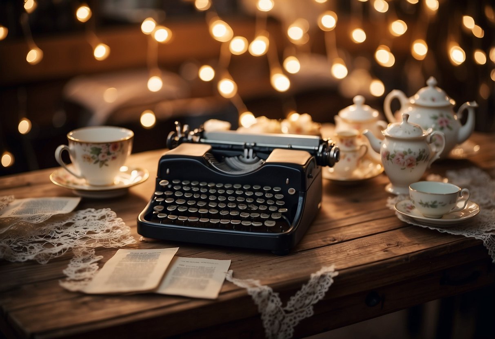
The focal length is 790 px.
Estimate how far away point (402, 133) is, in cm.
137.1
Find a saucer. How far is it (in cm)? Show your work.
Position in the image: (100, 190)
Endpoints: (52, 181), (147, 178)
Apparent size = √((147 − 52)² + (181 − 178)²) = 95 px
Real size ≈ 17.1 cm
Depth = focal length × real size / apparent size = 790 × 17.1 / 95 = 142.2 cm
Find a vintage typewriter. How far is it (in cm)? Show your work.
Position in the image: (237, 189)
Endpoints: (139, 214), (338, 159)
Apparent size = √((338 − 139)² + (214 − 159)²) = 206 px
Real size ≈ 32.8 cm
Depth = focal length × real size / apparent size = 790 × 32.8 / 206 = 125.8 cm
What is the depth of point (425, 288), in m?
1.247
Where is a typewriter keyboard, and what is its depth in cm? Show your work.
Position in the image: (222, 206)
Endpoints: (150, 203), (288, 210)
Apparent size = √((288 − 150)² + (210 − 203)²) = 138 px
Real size ≈ 21.8 cm
Depth = focal length × real size / apparent size = 790 × 21.8 / 138 = 124.8 cm
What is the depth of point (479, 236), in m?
1.245
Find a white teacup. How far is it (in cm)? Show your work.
Position in the image: (96, 152)
Endpoints: (57, 161), (132, 141)
Apparent size = √((132 − 57)² + (161 − 141)²) = 78 px
Real size ≈ 13.7 cm
Depth = focal length × real size / apparent size = 790 × 13.7 / 78 = 138.8 cm
